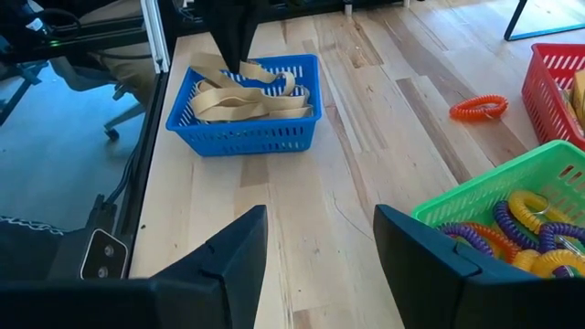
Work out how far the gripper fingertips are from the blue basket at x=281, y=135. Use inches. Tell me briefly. The blue basket at x=281, y=135 lies roughly 7.9in from the fingertips.
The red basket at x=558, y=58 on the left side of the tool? No.
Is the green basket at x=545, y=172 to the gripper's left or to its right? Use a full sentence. To reach the green basket at x=545, y=172, the hand has to go right.
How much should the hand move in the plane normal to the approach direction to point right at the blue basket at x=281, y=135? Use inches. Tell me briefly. Go 1.1in left and 0.9in down.
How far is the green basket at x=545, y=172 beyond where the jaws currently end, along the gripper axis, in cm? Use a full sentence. The approach depth from the fingertips to the green basket at x=545, y=172 is about 13.5cm.
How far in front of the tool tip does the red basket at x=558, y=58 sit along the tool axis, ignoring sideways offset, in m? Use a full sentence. To be level with the red basket at x=558, y=58, the gripper must still advance 0.253m.
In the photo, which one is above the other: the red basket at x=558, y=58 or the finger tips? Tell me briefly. The red basket at x=558, y=58 appears above the finger tips in the photo.
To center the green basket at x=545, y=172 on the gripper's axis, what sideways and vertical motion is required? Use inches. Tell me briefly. Shift 7.8in right and 1.5in down.
